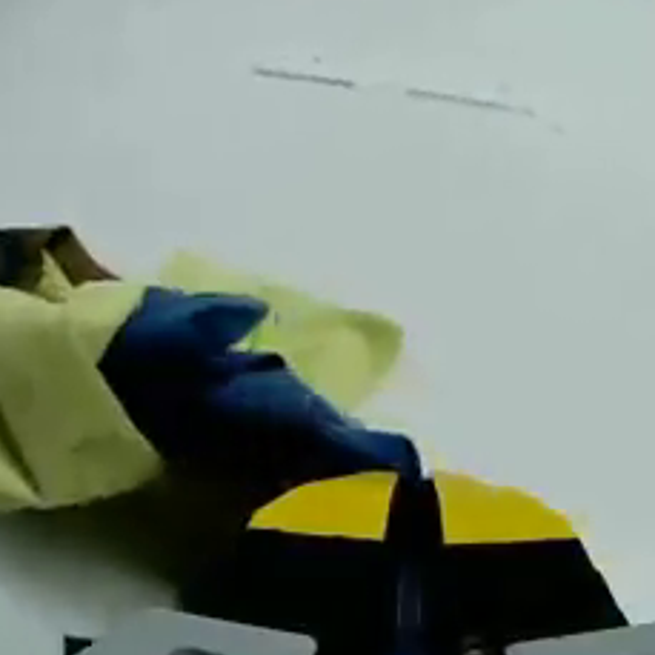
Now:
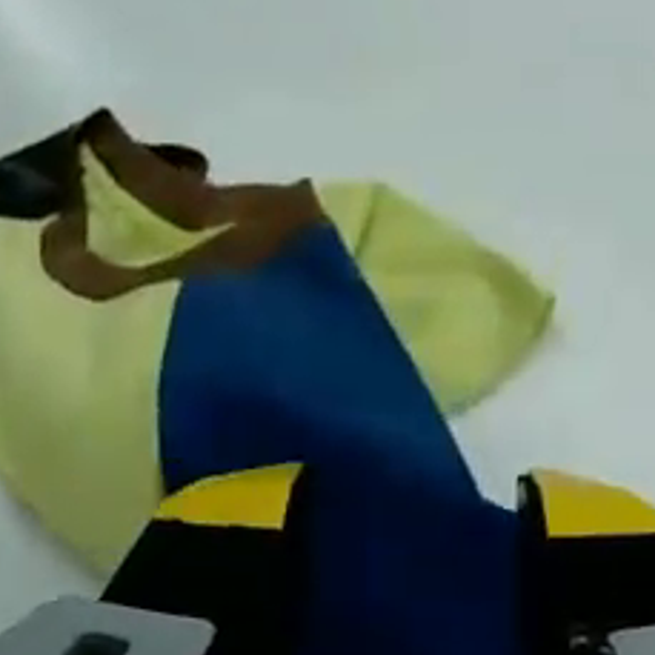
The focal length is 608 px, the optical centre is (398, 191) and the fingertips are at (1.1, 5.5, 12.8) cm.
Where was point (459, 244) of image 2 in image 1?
[331, 309]
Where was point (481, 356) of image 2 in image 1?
[356, 379]
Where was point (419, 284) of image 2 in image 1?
[304, 337]
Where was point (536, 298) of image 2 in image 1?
[393, 339]
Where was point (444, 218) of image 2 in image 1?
[316, 296]
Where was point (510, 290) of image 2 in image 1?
[376, 334]
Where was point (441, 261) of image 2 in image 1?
[319, 321]
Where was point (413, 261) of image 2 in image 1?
[296, 322]
